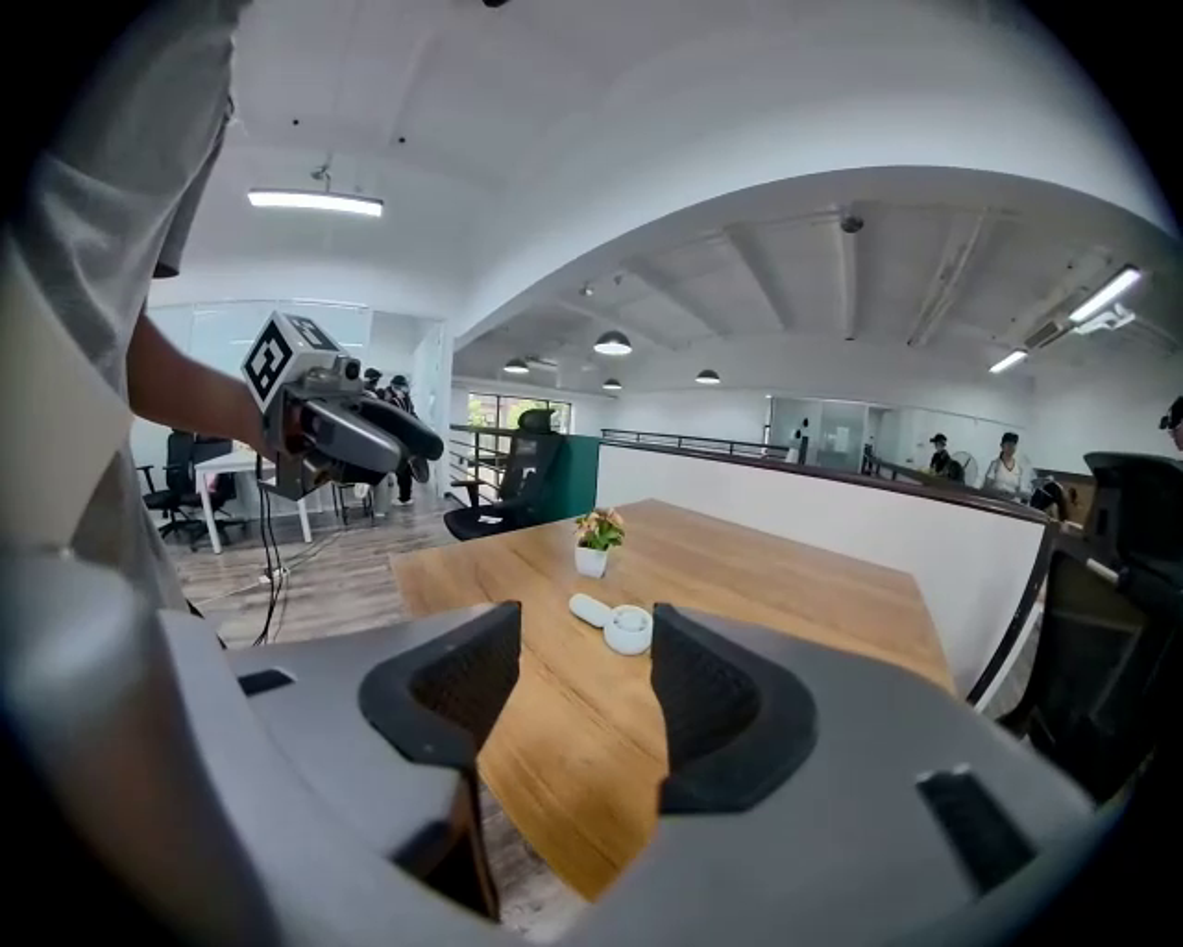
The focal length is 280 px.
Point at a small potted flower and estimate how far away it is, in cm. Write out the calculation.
Location: (601, 528)
Edges: (599, 509), (599, 576)
Apparent size = 576 - 509 = 67 px
Physical size ≈ 14.0 cm
Depth = focal length · physical size / apparent size = 280 · 14.0 / 67 = 58.5 cm
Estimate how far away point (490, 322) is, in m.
2.763
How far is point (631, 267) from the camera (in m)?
3.575
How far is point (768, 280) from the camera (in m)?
3.389
